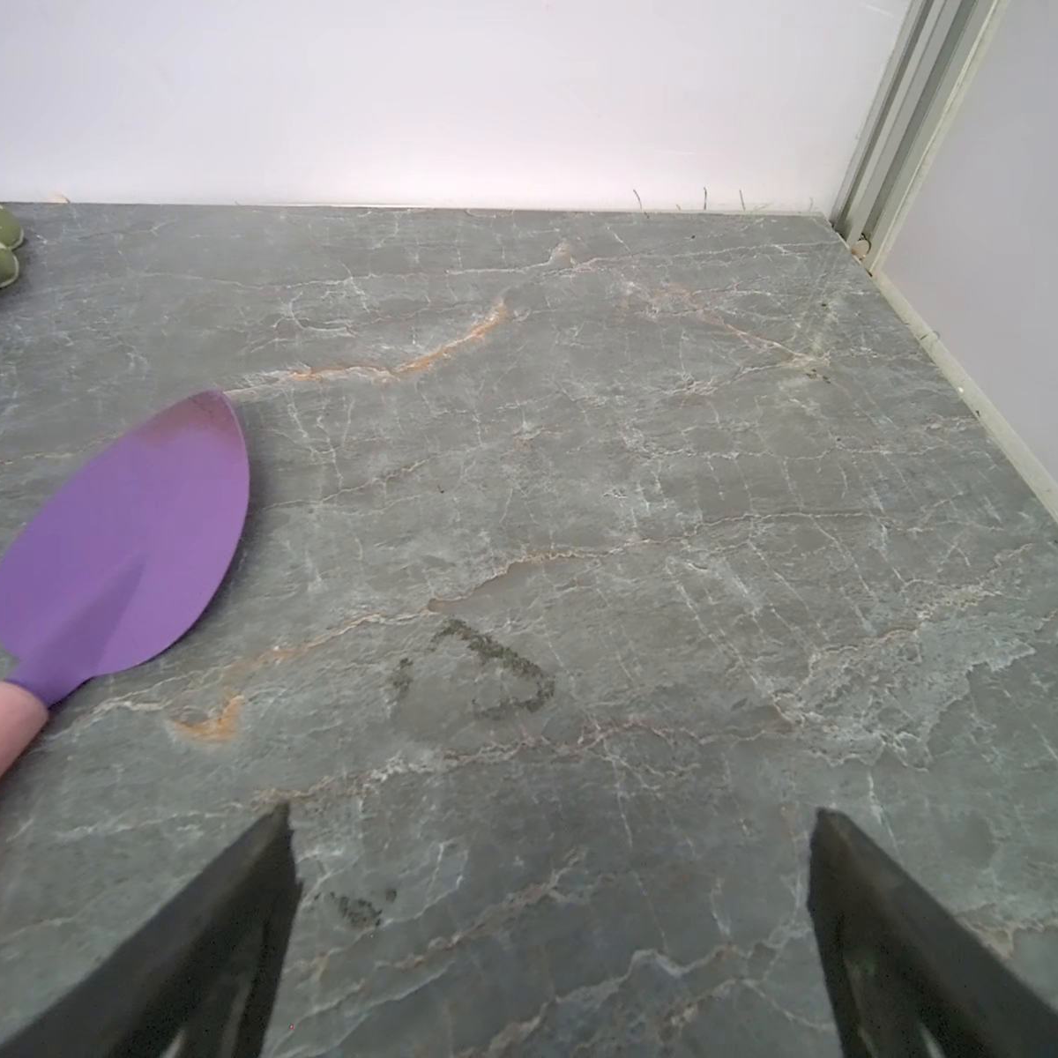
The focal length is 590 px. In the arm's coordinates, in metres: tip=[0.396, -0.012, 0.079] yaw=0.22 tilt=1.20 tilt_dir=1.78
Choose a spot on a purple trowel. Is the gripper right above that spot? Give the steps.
Purple trowel: at (125, 549)
Where the gripper would land: (536, 928)
Gap right in the picture ~ -0.136 m
Gap up in the picture ~ 0.097 m
Picture right, in the arm's axes = (cos(yaw), sin(yaw)) = (cos(0.22), sin(0.22)) = (0.976, 0.218)
Picture up, in the arm's axes = (-sin(yaw), cos(yaw)) = (-0.218, 0.976)
Move = gap right * picture right + gap up * picture up = -0.136 * (0.976, 0.218) + 0.097 * (-0.218, 0.976) = (-0.154, 0.065) m
Goal = tip + move = (0.396, -0.012) + (-0.154, 0.065) = (0.242, 0.053) m
Length of the move = sqrt((-0.154)**2 + 0.065**2) = 0.167 m
Lined up (within 0.02 m)? 0.167 >= 0.02, so no
